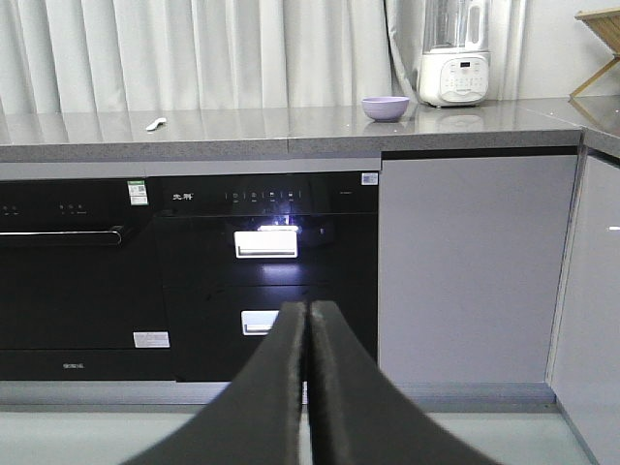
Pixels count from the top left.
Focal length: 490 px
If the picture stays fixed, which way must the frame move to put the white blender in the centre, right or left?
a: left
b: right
b
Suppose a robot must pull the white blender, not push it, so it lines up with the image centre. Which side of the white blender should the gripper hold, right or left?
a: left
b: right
a
